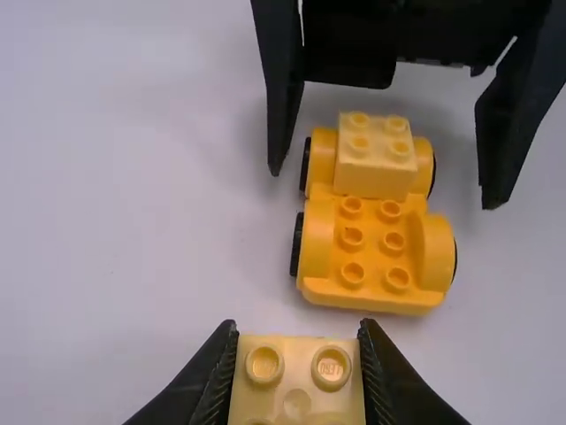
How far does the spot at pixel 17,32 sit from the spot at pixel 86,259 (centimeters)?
about 24.0 cm
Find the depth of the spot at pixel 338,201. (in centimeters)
about 14.7 cm
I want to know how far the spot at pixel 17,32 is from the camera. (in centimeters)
about 26.9 cm
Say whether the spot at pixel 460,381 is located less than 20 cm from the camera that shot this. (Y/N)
Y
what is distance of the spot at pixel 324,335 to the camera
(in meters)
about 0.132 m
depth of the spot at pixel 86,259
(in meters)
about 0.146 m
